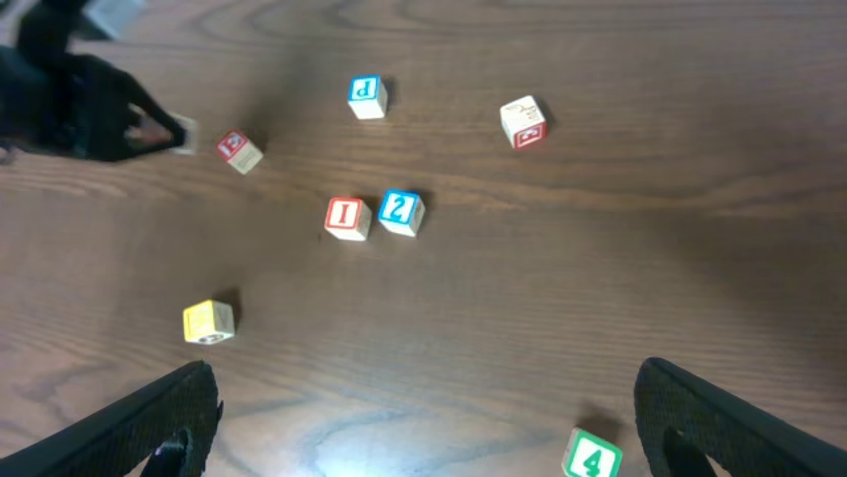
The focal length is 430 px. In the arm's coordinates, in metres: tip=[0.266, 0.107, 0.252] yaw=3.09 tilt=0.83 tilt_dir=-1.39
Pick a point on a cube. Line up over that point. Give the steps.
Cube: pixel (368, 94)
Where the gripper would land: (500, 401)
Offset right in the image ~ -0.110 m
Offset up in the image ~ 0.279 m
Image right, in the arm's axes = (cos(yaw), sin(yaw)) = (cos(3.09), sin(3.09)) = (-0.999, 0.052)
Image up, in the arm's axes = (-sin(yaw), cos(yaw)) = (-0.052, -0.999)
Move = offset right * image right + offset up * image up = -0.110 * (-0.999, 0.052) + 0.279 * (-0.052, -0.999) = (0.095, -0.284) m
Target = tip + move = (0.266, 0.107) + (0.095, -0.284) = (0.361, -0.177) m
Distance to move = sqrt(0.095**2 + (-0.284)**2) = 0.299 m
Lined up already (within 0.02 m)? 0.299 >= 0.02, so no
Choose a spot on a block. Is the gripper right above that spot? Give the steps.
Block: pixel (207, 318)
Where the gripper would land: (500, 401)
Offset right in the image ~ -0.252 m
Offset up in the image ~ 0.065 m
Image right, in the arm's axes = (cos(yaw), sin(yaw)) = (cos(3.09), sin(3.09)) = (-0.999, 0.052)
Image up, in the arm's axes = (-sin(yaw), cos(yaw)) = (-0.052, -0.999)
Move = offset right * image right + offset up * image up = -0.252 * (-0.999, 0.052) + 0.065 * (-0.052, -0.999) = (0.248, -0.078) m
Target = tip + move = (0.266, 0.107) + (0.248, -0.078) = (0.514, 0.029) m
Distance to move = sqrt(0.248**2 + (-0.078)**2) = 0.260 m
Lined up (within 0.02 m)? 0.260 >= 0.02, so no
